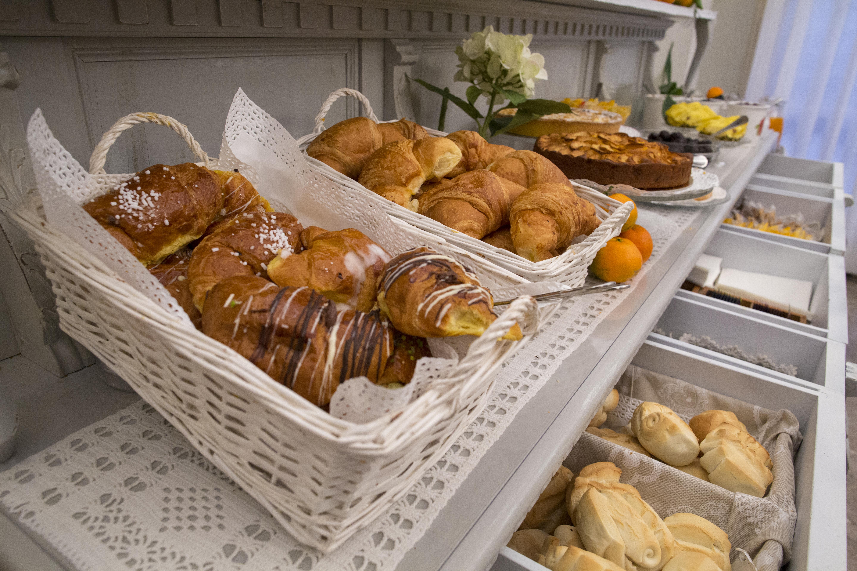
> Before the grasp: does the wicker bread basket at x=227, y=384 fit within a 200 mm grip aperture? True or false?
False.
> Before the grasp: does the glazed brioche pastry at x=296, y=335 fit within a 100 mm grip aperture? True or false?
True.
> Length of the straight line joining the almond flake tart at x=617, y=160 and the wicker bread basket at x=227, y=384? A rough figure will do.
810 mm.
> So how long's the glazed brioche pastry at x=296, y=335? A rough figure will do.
132 mm.
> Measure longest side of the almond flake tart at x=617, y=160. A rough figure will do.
257 mm.
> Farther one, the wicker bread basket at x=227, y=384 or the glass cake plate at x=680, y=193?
The glass cake plate.
